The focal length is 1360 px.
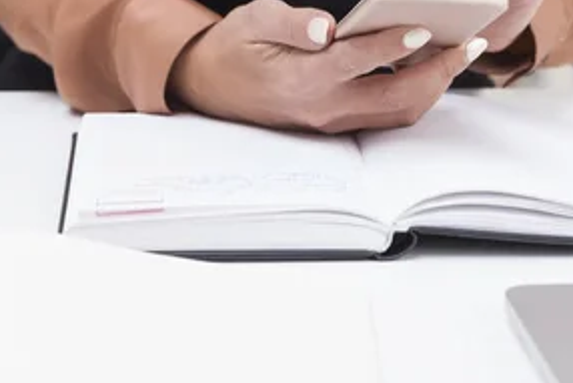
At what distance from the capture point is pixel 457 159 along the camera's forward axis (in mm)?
848

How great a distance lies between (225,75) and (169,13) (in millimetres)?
100

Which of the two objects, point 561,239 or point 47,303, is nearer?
point 47,303

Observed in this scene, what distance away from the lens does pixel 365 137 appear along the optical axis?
0.92 meters

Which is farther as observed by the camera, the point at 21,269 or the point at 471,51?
the point at 471,51

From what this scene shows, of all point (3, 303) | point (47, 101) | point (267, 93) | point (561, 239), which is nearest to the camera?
point (3, 303)

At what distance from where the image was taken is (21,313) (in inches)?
24.4

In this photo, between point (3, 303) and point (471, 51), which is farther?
point (471, 51)

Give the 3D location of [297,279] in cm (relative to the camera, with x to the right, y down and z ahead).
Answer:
(1, 5, 70)

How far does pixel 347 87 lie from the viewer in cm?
89

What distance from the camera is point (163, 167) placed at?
0.84 m

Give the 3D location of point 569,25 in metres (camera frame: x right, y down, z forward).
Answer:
(0.24, -0.14, 1.16)

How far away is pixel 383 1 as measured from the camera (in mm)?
787

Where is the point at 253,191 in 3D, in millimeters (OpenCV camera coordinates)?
(-19, 0, 798)

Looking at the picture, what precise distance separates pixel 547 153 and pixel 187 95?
0.92ft

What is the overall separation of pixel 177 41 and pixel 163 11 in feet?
0.13

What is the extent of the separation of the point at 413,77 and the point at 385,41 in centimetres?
5

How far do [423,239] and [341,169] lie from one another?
0.08 meters

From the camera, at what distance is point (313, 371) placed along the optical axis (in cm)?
59

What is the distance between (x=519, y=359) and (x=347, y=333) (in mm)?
83

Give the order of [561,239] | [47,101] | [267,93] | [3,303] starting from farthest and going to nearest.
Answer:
[47,101] → [267,93] → [561,239] → [3,303]

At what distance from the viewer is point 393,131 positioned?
0.93 meters

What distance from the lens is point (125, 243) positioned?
0.76 m
